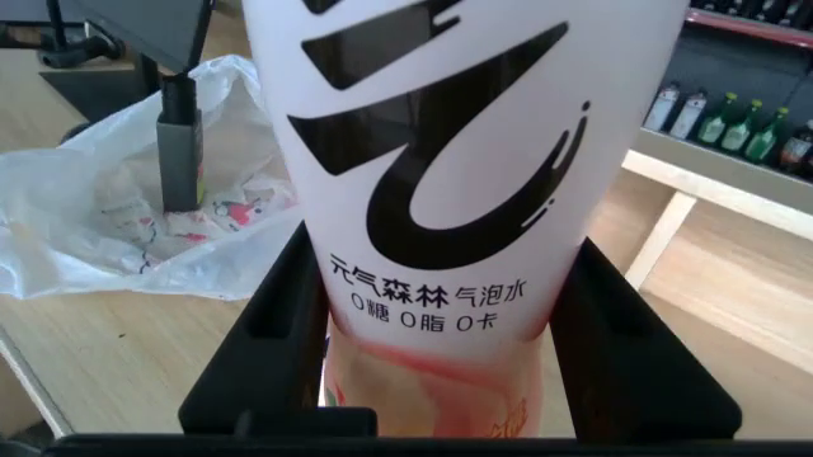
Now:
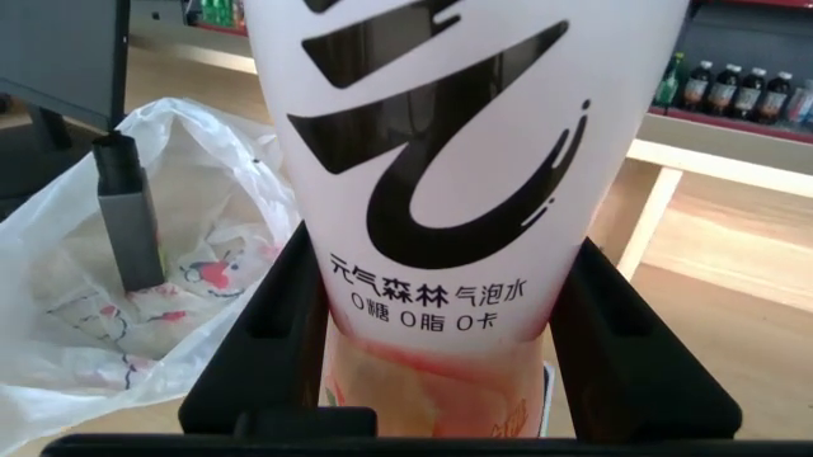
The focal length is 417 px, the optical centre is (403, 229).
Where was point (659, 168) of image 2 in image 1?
[673, 191]
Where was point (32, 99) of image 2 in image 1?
[135, 45]
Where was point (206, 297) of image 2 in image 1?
[226, 229]
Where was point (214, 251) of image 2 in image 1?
[245, 196]
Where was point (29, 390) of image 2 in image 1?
[67, 257]
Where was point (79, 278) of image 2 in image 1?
[132, 192]
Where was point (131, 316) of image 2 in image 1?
[161, 229]
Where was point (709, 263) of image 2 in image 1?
[725, 308]
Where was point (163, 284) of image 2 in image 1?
[195, 212]
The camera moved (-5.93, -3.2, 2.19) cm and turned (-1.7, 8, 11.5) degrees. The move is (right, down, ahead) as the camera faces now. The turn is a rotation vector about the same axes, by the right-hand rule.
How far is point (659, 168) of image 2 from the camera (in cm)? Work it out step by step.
In image 1: (673, 191)
Lens distortion: small
Without the rotation = (673, 191) rotated by (1.7, -8, -11.5) degrees = (585, 138)
Disparity in x = 585 − 659 = -74 px
Pixels from centre = 585 − 403 = 182 px
Depth = (focal length × move right − pixels from centre × move ahead) ÷ disparity = (417 × (-5.93) − 182 × 2.19) ÷ (-74) = (-2472.81 − 398.58) ÷ (-74) = -2871.39 ÷ (-74) = 38.8 cm
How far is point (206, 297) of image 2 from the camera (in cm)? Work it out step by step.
In image 1: (226, 229)
Lens distortion: small
Without the rotation = (226, 229) rotated by (1.7, -8, -11.5) degrees = (156, 260)
Disparity in x = 156 − 206 = -50 px
Pixels from centre = 156 − 403 = -247 px
Depth = (focal length × move right − pixels from centre × move ahead) ÷ disparity = (417 × (-5.93) − (-247) × 2.19) ÷ (-50) = (-2472.81 − (-540.93)) ÷ (-50) = -1931.88 ÷ (-50) = 38.6 cm
